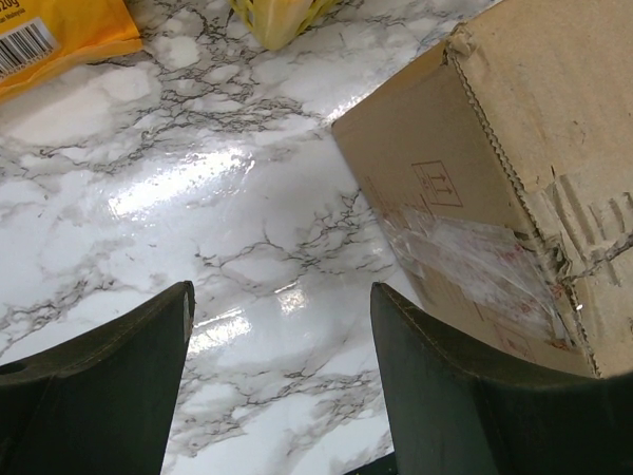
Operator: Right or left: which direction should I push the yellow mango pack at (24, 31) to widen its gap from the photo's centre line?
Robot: Left
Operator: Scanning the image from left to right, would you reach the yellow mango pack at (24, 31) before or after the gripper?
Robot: Before
